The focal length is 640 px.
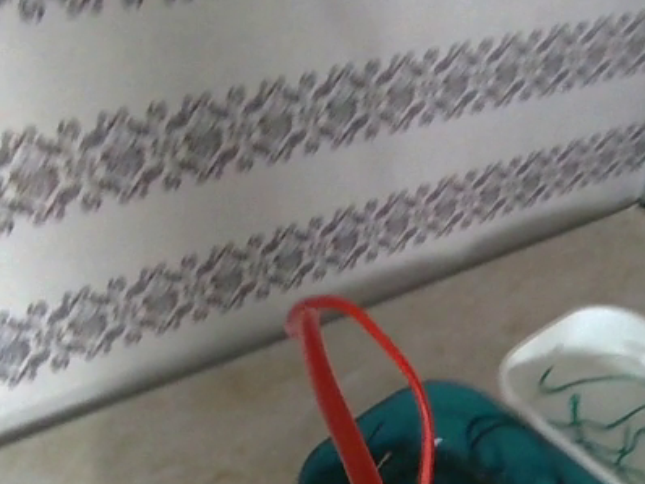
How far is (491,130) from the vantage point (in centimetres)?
64.0

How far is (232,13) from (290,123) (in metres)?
0.097

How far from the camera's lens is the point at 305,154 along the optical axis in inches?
21.70

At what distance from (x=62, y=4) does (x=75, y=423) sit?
32.2 centimetres

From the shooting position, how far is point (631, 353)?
20.93 inches

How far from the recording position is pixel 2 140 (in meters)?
0.438

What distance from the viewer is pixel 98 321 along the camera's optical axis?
1.758ft

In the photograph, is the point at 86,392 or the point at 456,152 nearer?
the point at 86,392

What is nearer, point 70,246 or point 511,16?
point 70,246

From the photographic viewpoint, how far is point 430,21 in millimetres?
543

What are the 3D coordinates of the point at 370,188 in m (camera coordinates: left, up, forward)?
(-0.046, 0.049, 0.602)

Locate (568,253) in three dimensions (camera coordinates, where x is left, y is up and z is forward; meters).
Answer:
(-0.280, -0.013, 0.706)

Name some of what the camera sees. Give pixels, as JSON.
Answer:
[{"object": "red cable", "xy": [339, 394]}]

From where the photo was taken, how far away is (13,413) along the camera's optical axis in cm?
53.9

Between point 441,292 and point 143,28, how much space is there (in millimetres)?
376

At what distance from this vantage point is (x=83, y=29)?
0.429m

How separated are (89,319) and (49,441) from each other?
0.339 feet

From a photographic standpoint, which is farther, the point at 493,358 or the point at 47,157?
the point at 493,358
